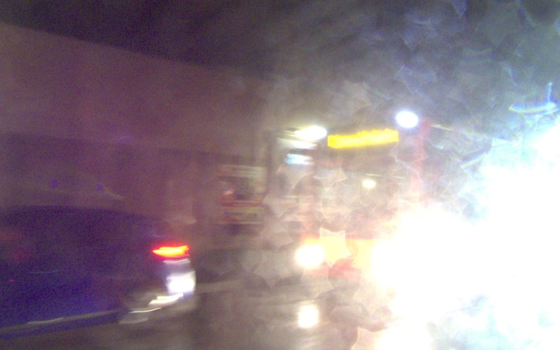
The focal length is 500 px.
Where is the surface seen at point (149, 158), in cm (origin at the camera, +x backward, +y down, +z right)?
(-1163, -37, -301)

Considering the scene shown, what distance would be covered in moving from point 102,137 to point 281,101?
5.14 m

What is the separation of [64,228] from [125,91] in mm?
6667

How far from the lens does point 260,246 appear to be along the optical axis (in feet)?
44.2

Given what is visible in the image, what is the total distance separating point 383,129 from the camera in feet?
27.4

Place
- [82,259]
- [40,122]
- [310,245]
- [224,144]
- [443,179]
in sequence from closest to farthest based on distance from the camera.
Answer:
[82,259] < [443,179] < [310,245] < [40,122] < [224,144]

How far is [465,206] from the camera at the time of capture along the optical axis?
8653 millimetres

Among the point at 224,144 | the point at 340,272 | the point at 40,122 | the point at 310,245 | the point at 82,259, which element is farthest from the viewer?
the point at 224,144

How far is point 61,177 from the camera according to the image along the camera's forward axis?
1036cm

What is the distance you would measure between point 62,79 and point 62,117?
754 millimetres

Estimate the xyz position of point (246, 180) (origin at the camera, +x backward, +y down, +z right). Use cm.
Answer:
(-1323, 16, -87)

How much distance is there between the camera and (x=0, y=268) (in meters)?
4.70

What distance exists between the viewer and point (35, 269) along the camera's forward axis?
4.83 meters

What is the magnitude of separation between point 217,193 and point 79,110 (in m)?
3.80

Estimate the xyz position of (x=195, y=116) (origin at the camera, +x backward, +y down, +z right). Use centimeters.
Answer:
(-1237, -137, -207)

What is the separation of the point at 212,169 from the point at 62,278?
303 inches

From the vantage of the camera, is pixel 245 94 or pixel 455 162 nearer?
pixel 455 162

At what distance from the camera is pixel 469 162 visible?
8.72m

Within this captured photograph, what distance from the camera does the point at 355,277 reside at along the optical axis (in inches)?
325

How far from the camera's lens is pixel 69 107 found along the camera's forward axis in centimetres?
1053

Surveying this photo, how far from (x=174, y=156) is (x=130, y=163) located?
42.9 inches

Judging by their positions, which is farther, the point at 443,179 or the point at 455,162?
the point at 455,162

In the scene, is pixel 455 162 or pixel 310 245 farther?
pixel 310 245
